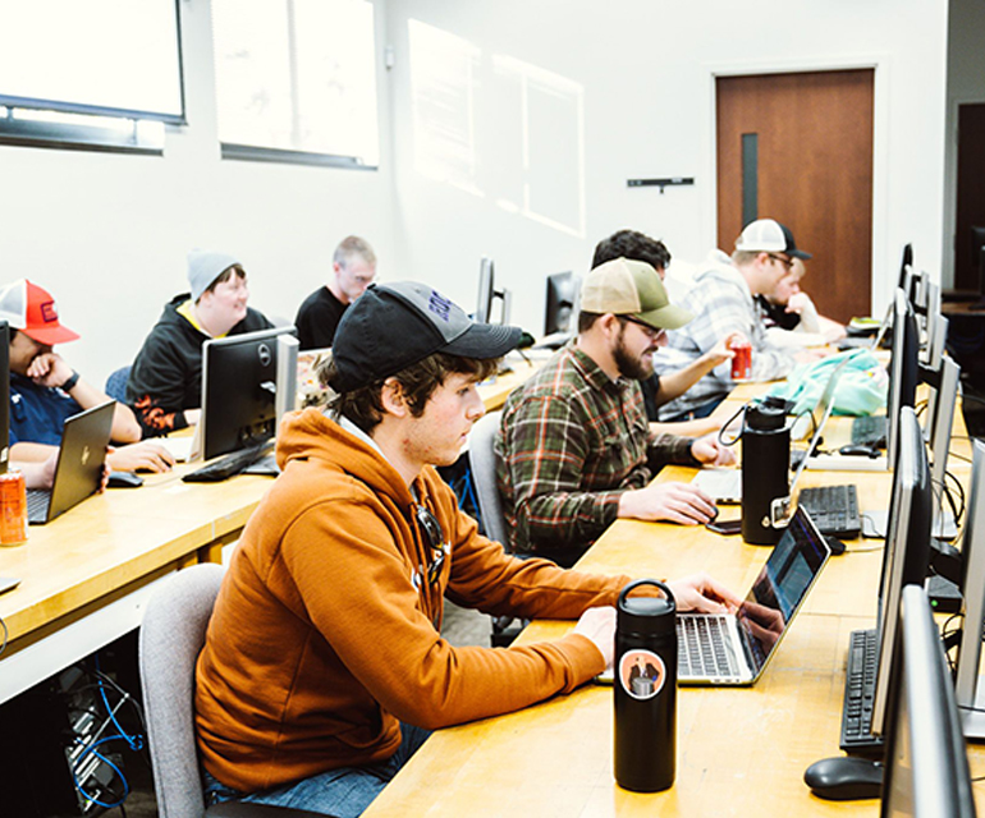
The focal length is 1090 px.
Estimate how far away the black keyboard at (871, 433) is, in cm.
324.8
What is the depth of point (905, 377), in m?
2.426
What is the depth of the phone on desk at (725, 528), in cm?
227.9
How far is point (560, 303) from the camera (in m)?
5.555
